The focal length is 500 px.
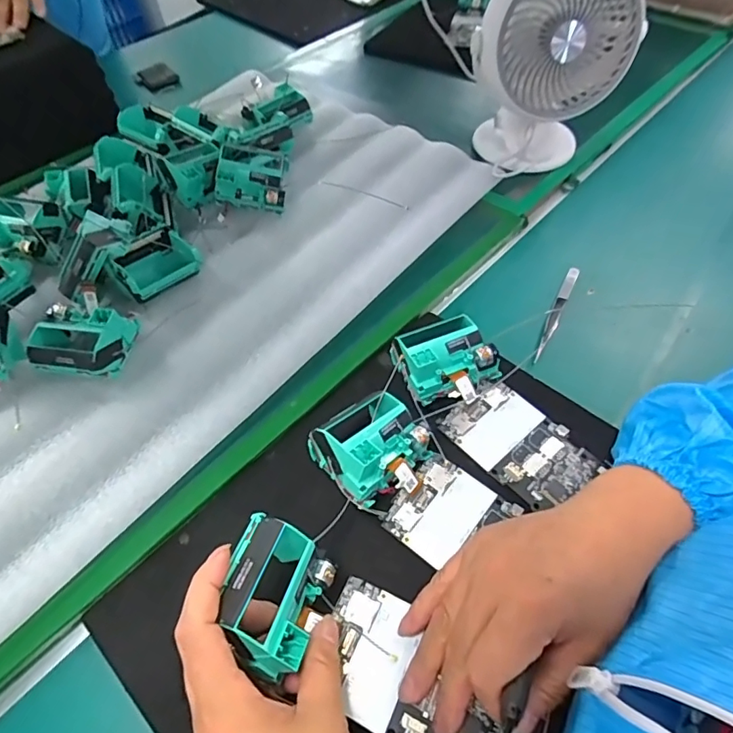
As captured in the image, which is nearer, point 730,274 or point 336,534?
point 336,534

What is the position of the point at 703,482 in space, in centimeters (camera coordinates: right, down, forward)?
(18.3, 6.3, 27.3)

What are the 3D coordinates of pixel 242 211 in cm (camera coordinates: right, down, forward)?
(-12.9, -16.0, 52.1)

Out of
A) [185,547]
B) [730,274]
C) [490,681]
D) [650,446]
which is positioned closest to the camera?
[490,681]

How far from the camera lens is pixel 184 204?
51.5 centimetres

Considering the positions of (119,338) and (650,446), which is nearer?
(650,446)

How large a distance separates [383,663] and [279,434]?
0.546 ft

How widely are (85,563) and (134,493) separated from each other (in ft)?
0.166

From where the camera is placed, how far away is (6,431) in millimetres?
383

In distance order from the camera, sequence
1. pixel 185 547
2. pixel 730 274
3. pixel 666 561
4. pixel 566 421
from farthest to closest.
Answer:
pixel 730 274
pixel 566 421
pixel 185 547
pixel 666 561

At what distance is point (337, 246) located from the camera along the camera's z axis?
0.500m

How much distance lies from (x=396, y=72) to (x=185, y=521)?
2.343 feet

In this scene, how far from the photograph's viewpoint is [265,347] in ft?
1.384

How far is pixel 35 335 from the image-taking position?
0.403 m

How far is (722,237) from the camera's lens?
866mm

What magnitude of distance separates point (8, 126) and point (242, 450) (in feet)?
1.514

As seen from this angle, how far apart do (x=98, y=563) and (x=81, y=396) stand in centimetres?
13.8

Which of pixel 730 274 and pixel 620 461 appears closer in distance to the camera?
pixel 620 461

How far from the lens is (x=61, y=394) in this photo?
1.312ft

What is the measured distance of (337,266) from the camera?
0.481 metres

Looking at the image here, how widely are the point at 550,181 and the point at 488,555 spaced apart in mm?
460

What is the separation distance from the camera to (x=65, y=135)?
1.848 feet

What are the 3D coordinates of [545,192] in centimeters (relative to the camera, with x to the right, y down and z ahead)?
(20.3, -19.7, 57.0)
